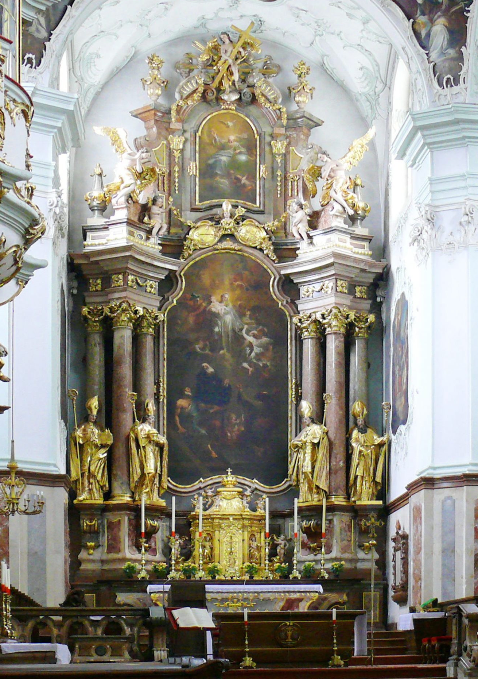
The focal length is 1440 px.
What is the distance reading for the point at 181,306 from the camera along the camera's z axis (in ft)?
79.2

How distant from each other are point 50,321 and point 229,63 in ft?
21.5

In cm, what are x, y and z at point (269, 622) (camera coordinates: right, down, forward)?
(36, 341, 1736)

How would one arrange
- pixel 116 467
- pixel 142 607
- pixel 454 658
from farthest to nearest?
1. pixel 116 467
2. pixel 142 607
3. pixel 454 658

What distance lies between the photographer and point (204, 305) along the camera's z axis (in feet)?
79.3

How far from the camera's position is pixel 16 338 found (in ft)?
66.5

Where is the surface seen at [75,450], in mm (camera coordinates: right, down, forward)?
(-2569, 1743, 22646)

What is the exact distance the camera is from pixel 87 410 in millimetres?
22878

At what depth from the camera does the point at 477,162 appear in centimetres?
2102

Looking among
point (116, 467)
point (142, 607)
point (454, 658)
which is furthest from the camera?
point (116, 467)

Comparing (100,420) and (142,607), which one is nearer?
(142,607)

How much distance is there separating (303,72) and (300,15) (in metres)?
1.08

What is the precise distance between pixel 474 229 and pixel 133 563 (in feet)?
23.7

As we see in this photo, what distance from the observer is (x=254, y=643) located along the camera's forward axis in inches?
687

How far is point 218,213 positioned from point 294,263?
160 centimetres

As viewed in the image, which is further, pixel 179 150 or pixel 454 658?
pixel 179 150

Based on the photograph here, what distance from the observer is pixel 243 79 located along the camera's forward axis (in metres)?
24.9

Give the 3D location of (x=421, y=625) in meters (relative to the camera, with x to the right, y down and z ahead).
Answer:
(2.36, 3.70, 18.64)

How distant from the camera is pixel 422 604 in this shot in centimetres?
1974

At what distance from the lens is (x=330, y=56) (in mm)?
24840

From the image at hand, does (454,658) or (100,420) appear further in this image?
(100,420)

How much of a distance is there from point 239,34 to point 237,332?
5.14m

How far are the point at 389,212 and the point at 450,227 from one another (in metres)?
3.74
